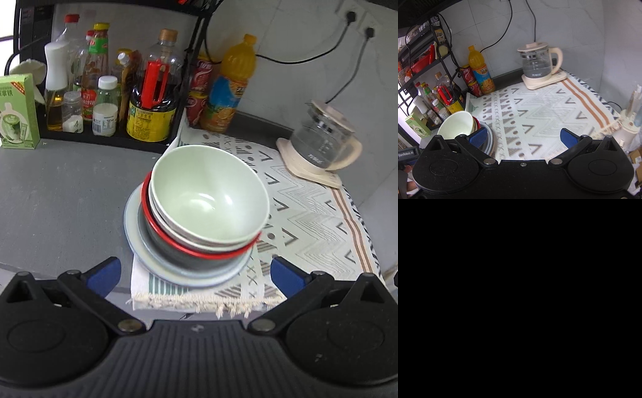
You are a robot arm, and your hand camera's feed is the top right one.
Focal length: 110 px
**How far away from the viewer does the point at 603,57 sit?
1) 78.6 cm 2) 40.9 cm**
1

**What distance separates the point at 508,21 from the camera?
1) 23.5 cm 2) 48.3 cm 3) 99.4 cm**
2

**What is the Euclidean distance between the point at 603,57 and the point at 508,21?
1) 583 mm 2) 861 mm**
2

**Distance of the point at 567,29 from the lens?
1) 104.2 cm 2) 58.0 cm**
2

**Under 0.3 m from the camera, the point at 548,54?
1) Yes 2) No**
2

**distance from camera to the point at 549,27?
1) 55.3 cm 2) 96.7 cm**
1

